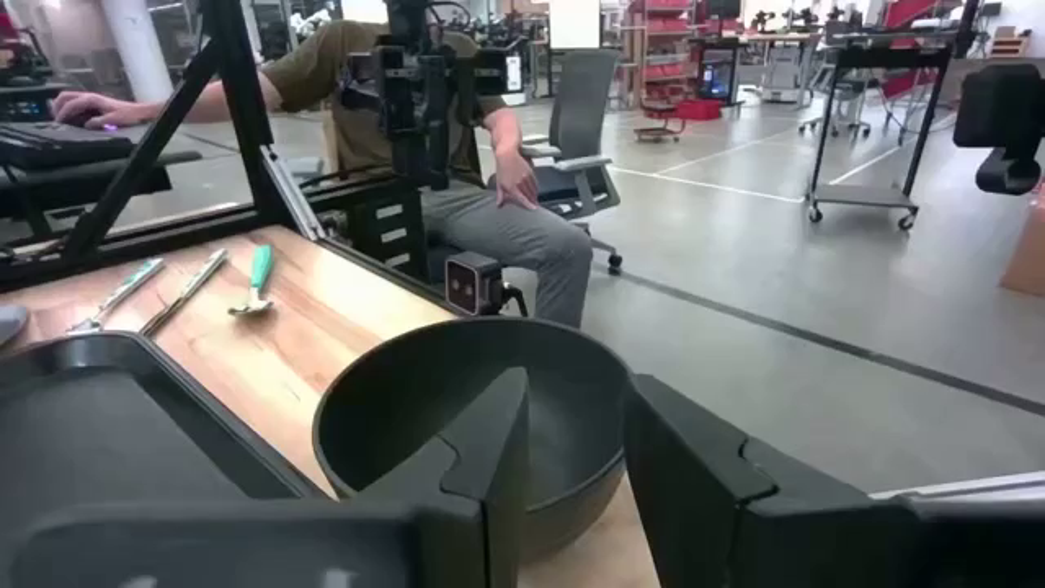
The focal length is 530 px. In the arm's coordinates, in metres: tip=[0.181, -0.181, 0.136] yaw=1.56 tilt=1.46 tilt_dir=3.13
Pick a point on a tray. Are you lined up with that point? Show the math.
Tray: pixel (118, 435)
Where the gripper would land if lowered vertically: below the image
Gap right in the image ≈ -0.278 m
Gap up in the image ≈ 0.173 m
Image right, in the arm's axes = (cos(yaw), sin(yaw)) = (cos(1.56), sin(1.56)) = (0.011, 1.000)
Image up, in the arm's axes = (-sin(yaw), cos(yaw)) = (-1.000, 0.011)
Move = gap right · image right + gap up · image up = -0.278 · (0.011, 1.000) + 0.173 · (-1.000, 0.011) = (-0.176, -0.276) m
New position = tip + move = (0.181, -0.181) + (-0.176, -0.276) = (0.005, -0.457) m
Distance to move = √((-0.176)² + (-0.276)²) = 0.327 m
Lined up (within 0.02 m)? 0.327 ≥ 0.02, so no
